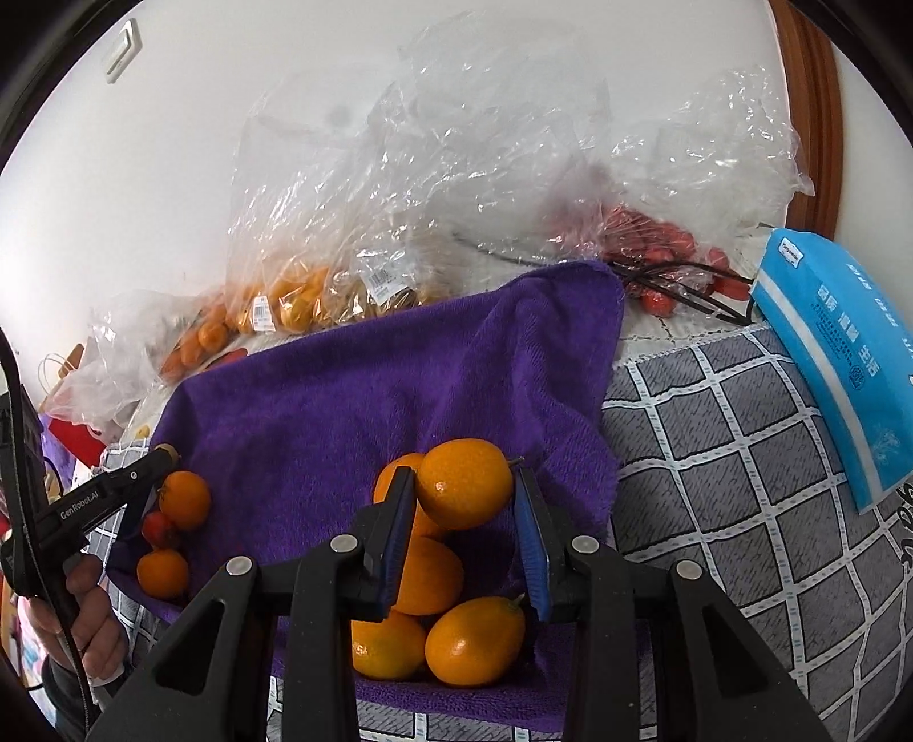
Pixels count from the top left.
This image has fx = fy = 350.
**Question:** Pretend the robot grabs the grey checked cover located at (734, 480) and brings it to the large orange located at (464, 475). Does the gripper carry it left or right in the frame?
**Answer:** left

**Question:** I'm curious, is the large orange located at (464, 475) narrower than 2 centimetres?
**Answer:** No

